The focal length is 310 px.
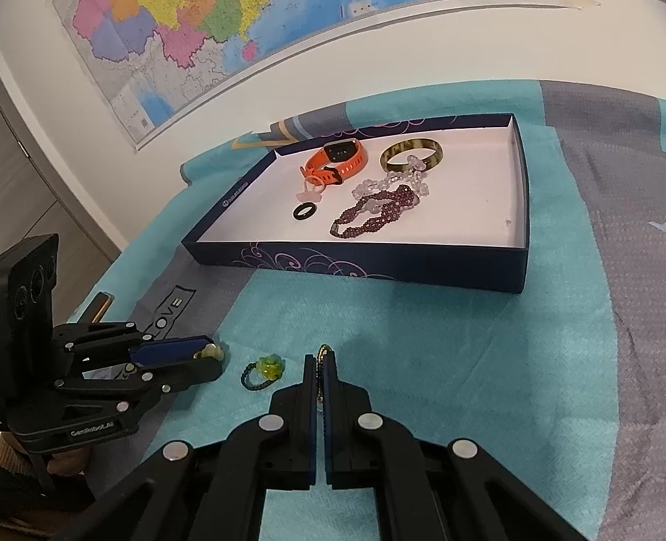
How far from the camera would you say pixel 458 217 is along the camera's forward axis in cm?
19.8

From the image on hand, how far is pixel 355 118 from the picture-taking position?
1.220 feet

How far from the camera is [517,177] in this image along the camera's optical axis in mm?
198

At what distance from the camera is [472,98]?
28.5cm

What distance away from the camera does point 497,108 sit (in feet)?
0.908

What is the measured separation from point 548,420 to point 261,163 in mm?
384

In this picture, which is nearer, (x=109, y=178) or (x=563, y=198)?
(x=563, y=198)

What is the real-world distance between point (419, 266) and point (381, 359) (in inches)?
2.11

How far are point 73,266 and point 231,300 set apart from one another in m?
1.376

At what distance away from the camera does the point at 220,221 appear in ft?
1.044

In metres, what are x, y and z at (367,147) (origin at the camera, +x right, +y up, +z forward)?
(0.039, 0.136, 0.315)

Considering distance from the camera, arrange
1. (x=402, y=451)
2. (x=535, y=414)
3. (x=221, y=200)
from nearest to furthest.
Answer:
(x=402, y=451) < (x=535, y=414) < (x=221, y=200)

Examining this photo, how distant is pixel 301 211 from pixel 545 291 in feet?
0.719

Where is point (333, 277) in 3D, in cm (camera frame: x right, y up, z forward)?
(0.0, -0.5, 20.5)

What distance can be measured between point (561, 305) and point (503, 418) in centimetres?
6.7

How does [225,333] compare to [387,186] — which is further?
[387,186]

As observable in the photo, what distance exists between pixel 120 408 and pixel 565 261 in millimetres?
257

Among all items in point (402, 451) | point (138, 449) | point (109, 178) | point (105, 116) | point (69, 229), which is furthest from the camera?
point (69, 229)

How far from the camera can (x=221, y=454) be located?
60 mm

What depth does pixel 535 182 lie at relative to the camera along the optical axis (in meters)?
0.190

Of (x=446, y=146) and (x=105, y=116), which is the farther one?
(x=105, y=116)

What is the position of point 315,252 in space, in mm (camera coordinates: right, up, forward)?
(-11, 12, 192)

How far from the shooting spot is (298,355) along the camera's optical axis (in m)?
0.170
